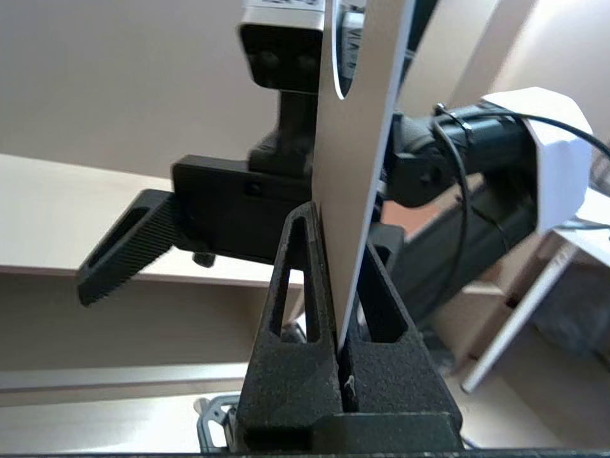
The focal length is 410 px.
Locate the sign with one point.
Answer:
(352,158)

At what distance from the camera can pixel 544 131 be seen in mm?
303

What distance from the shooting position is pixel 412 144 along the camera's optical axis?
0.280m

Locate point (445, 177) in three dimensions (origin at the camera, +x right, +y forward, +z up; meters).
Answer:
(0.095, 0.290, 0.036)

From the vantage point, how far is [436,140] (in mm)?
282

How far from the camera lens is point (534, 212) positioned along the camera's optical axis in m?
0.330

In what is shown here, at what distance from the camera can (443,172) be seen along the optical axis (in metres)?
0.287

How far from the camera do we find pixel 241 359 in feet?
3.751

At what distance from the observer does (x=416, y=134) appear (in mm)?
283

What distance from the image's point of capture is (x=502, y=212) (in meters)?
0.326
